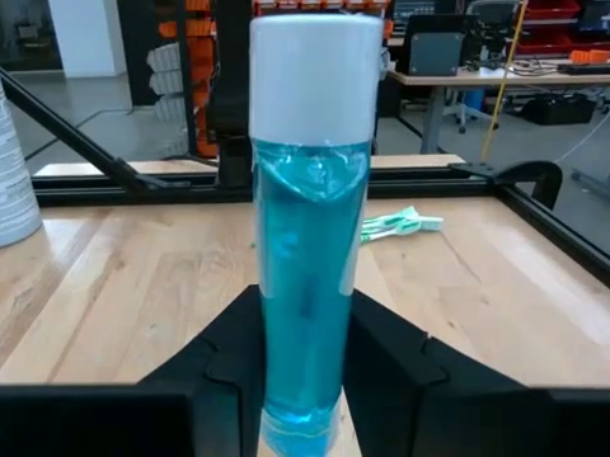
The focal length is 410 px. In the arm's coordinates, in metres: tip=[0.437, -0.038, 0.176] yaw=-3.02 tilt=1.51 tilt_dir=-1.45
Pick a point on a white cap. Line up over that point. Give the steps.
White cap: at (315, 80)
Where the gripper would land: below the image
Offset right in the image ≈ -0.001 m
Offset up in the image ≈ -0.022 m (as if seen from straight overhead; perspective puts the point's pixel above the landing spot)
Image right, in the arm's axes = (cos(yaw), sin(yaw)) = (cos(-3.02), sin(-3.02)) = (-0.993, -0.121)
Image up, in the arm's axes = (-sin(yaw), cos(yaw)) = (0.121, -0.993)
Move = offset right × image right + offset up × image up = -0.001 × (-0.993, -0.121) + (-0.022) × (0.121, -0.993) = (-0.002, 0.022) m
Goal = tip + move = (0.437, -0.038) + (-0.002, 0.022) = (0.435, -0.016) m
Length of the move = √((-0.002)² + 0.022²) = 0.022 m
Lined up to begin with (within 0.02 m)? 0.022 ≥ 0.02, so no
